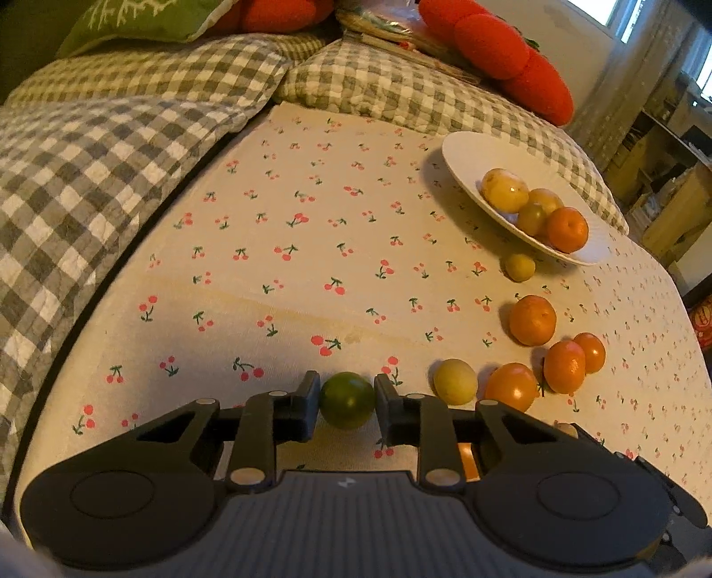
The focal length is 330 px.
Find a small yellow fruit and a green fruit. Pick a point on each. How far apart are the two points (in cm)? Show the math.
Small yellow fruit: at (520, 267), depth ≈ 25.2 cm
Green fruit: at (347, 398), depth ≈ 13.9 cm
Difference across the image ≈ 16.3 cm
Depth difference = 25.2 − 13.9 = 11.3 cm
Total distance = √(difference across the image² + depth difference²) = √(16.3² + 11.3²) = 19.8 cm
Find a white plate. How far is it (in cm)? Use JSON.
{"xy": [471, 155], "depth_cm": 32.5}
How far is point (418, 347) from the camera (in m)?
0.204
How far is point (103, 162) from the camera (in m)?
0.171
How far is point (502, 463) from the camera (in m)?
0.061
